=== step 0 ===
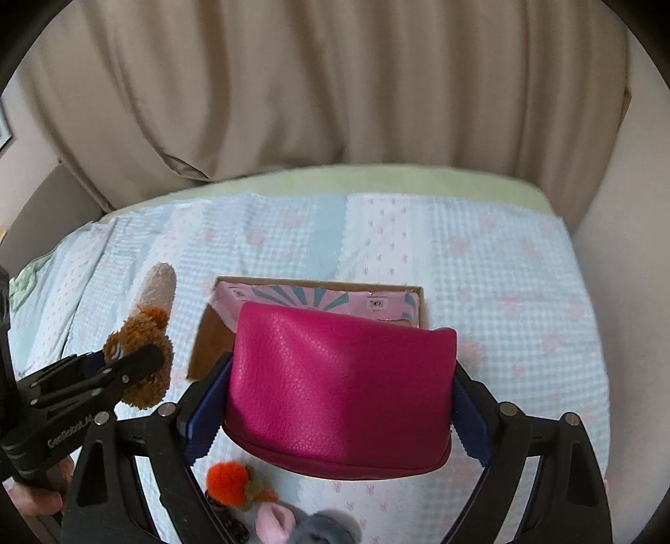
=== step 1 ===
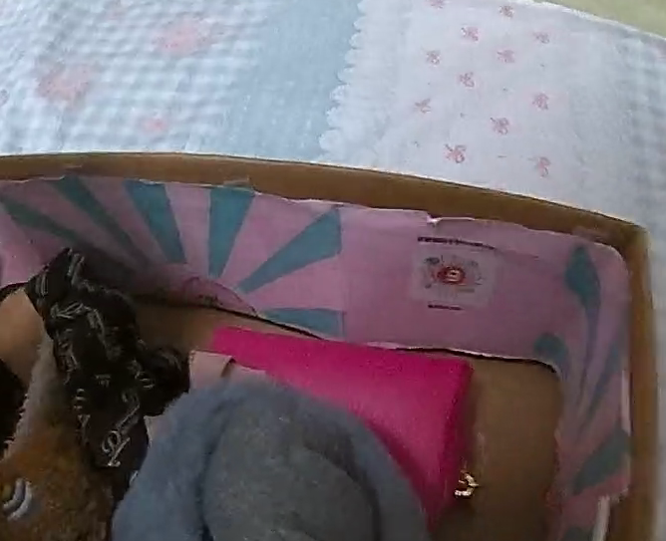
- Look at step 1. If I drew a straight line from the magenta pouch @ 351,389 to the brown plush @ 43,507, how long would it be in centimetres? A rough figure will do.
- 12 centimetres or so.
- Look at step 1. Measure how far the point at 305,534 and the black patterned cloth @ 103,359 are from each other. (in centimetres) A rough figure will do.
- They're about 13 centimetres apart.
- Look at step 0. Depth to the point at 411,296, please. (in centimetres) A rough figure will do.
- The camera is 32 centimetres from the point at 411,296.
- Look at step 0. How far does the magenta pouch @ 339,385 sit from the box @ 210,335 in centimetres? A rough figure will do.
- Straight line: 33 centimetres.
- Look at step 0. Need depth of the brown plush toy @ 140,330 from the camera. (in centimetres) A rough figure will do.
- 14 centimetres, roughly.
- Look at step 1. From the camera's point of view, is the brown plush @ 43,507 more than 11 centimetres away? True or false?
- True.
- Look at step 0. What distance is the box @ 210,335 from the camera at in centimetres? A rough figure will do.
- Its depth is about 36 centimetres.
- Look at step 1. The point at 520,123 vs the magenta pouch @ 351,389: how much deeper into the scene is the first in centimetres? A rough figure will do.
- I'd say 12 centimetres.
